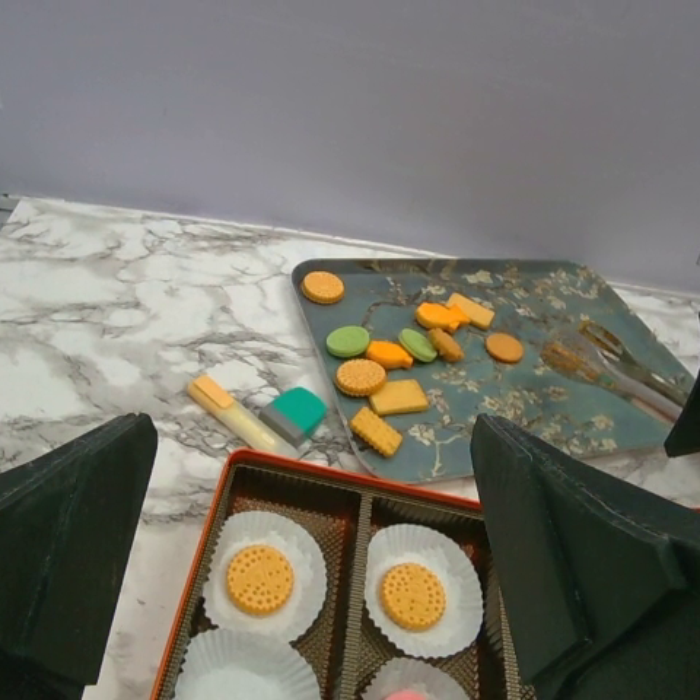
From the fingertips, how far forward (along the gripper axis) is the orange round cookie at pixel (260, 575)? Report lengths in centimetres. Around 5.8 centimetres
Estimate the left/right move needed to align the gripper with the orange round cookie at pixel (260, 575). Report lengths in centimetres. Left: 4.7 centimetres
